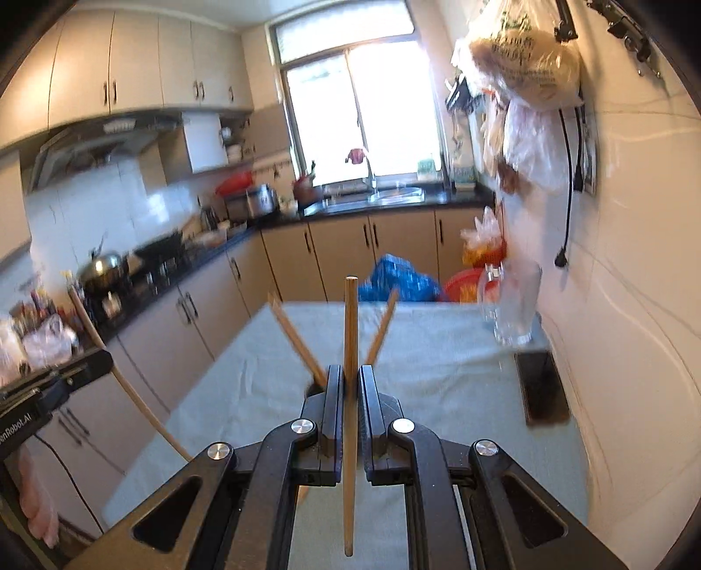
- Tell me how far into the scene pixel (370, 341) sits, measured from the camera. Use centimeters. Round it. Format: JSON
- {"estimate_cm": 54}
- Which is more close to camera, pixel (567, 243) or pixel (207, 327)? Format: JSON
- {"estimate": "pixel (567, 243)"}
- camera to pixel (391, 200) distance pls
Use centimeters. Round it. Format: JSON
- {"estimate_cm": 148}
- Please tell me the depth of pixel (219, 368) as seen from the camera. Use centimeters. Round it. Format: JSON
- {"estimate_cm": 54}
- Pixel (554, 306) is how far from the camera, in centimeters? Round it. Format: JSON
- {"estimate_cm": 60}
